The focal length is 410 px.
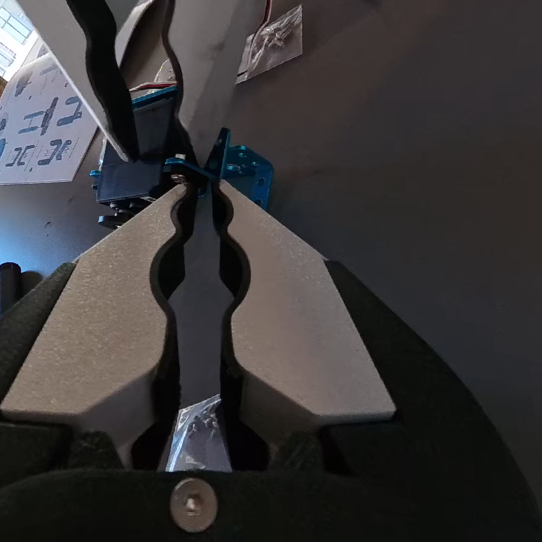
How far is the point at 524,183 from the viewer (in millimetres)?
136

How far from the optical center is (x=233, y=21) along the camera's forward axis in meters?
0.099

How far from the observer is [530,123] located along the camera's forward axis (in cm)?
14.1

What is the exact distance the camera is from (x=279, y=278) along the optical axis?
0.093 m

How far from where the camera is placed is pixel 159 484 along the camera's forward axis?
0.054m

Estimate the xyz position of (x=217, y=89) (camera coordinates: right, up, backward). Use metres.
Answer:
(-0.017, 0.056, -0.116)

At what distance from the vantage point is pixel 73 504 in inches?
2.00

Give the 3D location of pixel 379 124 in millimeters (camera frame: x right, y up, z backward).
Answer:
(42, 61, -170)

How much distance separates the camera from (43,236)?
28.7 centimetres

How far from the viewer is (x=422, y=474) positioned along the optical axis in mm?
65

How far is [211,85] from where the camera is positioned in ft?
0.373
